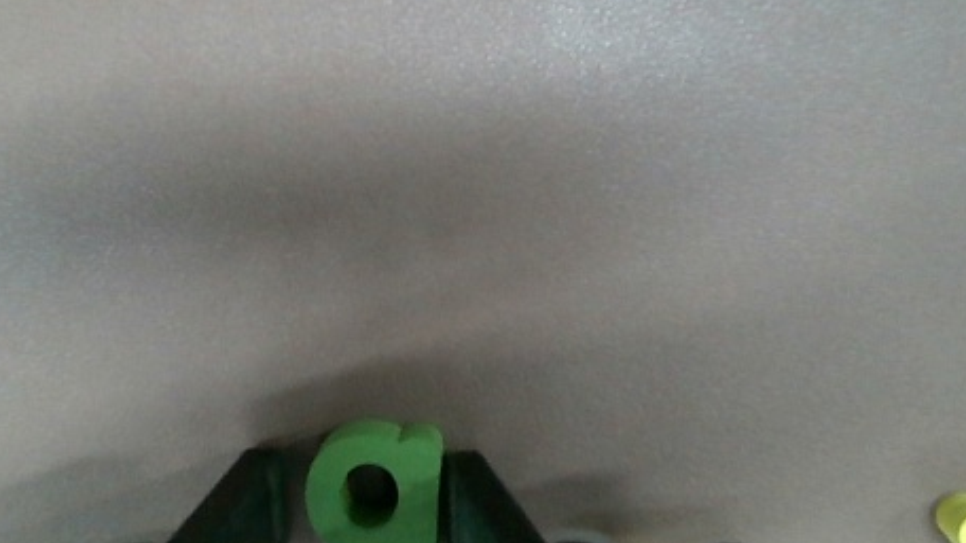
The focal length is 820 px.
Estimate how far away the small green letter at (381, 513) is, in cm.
14.6
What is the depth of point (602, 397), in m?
0.149
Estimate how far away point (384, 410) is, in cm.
15.0
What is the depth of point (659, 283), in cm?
14.6
